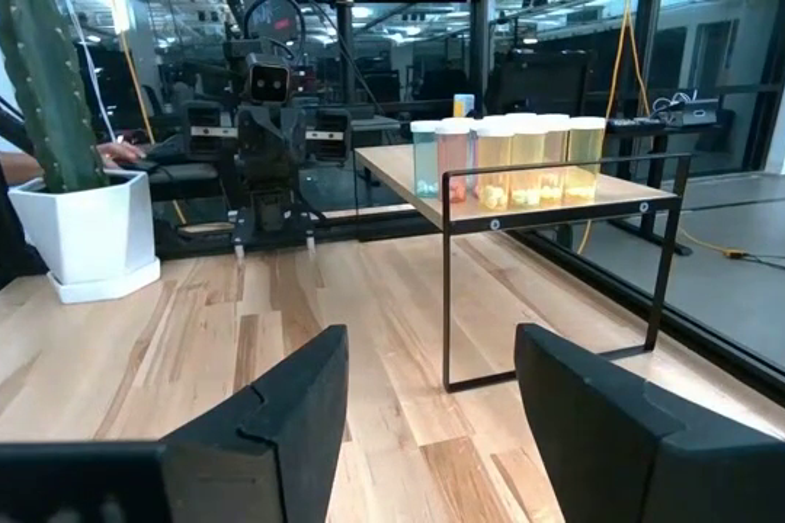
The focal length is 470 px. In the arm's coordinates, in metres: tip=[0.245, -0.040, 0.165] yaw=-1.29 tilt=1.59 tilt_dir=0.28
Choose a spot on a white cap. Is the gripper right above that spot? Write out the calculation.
White cap: at (425, 125)
Going straight down, the gripper lands: below the picture
Error right in the picture ≈ 0.014 m
Error up in the picture ≈ 0.304 m
Picture right, in the arm's axes = (cos(yaw), sin(yaw)) = (cos(-1.29), sin(-1.29)) = (0.277, -0.961)
Picture up, in the arm's axes = (-sin(yaw), cos(yaw)) = (0.961, 0.277)
Move = error right × picture right + error up × picture up = 0.014 × (0.277, -0.961) + 0.304 × (0.961, 0.277) = (0.296, 0.071) m
New position = tip + move = (0.245, -0.040) + (0.296, 0.071) = (0.541, 0.031) m
Length of the move = √(0.296² + 0.071²) = 0.304 m
Lined up (within 0.02 m)? 0.304 ≥ 0.02, so no
